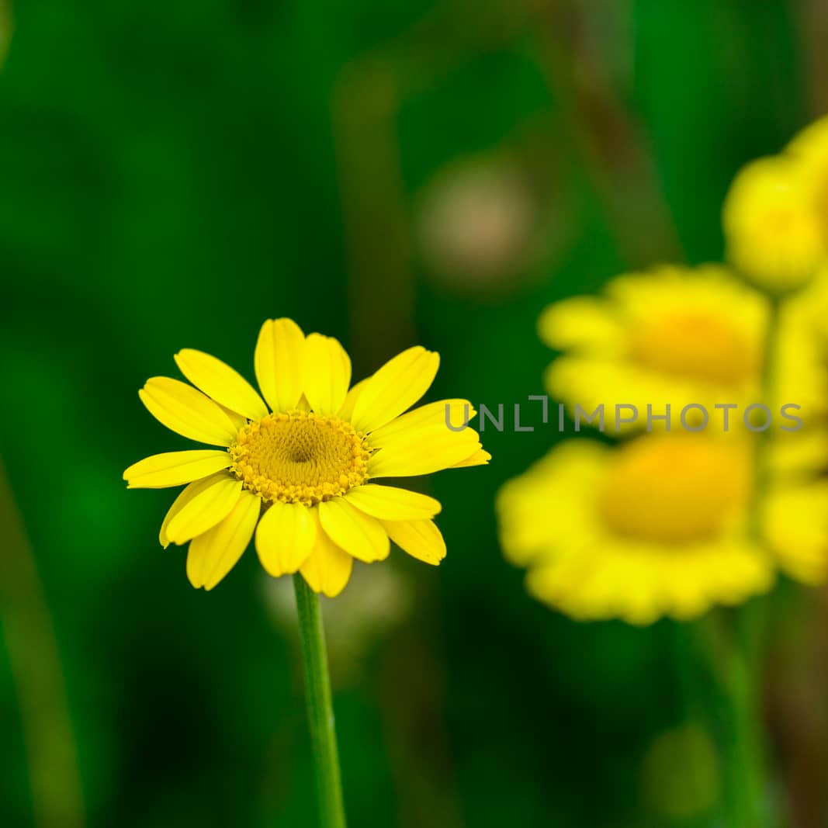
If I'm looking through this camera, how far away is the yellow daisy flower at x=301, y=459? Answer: The camera is 17.4 cm from the yellow daisy flower at x=301, y=459.
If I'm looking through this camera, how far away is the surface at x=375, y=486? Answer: The camera is 17.6 cm from the surface at x=375, y=486.
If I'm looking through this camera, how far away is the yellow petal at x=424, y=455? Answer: The camera is 16.7 cm from the yellow petal at x=424, y=455.
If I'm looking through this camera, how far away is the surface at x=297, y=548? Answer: The camera is 16.6 cm from the surface at x=297, y=548.
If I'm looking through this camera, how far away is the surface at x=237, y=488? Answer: The camera is 17.4 cm from the surface at x=237, y=488.
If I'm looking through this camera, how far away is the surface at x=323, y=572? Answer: The camera is 16.5 cm from the surface at x=323, y=572.
